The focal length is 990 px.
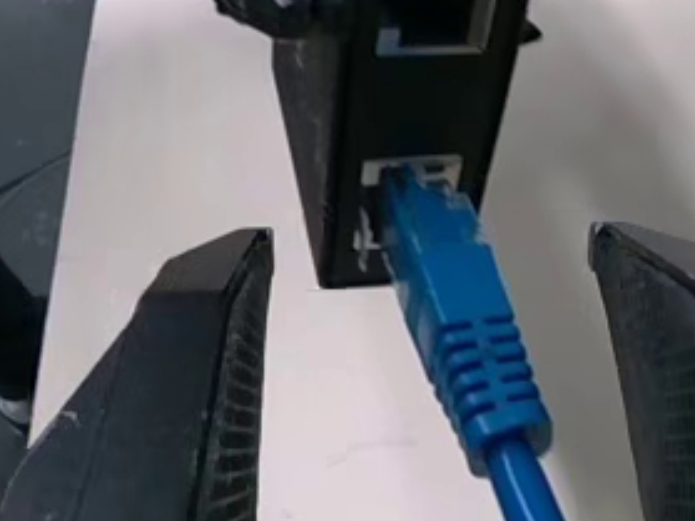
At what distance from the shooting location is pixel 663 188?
8.94 inches

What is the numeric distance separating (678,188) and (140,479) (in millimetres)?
187

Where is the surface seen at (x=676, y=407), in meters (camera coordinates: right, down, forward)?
(0.026, 0.012, 0.080)

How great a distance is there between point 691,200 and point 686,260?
0.472 feet

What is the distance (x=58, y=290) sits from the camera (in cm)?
27.9

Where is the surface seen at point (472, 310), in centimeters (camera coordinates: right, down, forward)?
(1.3, 0.5, 10.3)

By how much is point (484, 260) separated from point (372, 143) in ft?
0.061

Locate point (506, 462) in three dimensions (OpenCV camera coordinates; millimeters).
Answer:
(15, 18, 92)

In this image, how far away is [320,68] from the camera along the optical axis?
11.5 cm

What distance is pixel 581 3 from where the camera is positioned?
0.885 ft

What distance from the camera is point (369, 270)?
12.9cm

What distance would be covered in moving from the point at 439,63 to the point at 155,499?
61 millimetres

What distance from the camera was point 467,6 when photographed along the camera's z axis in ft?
0.339

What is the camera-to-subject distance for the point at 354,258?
12.7 centimetres

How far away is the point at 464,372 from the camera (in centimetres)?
9.8

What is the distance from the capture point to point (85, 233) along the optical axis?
287mm
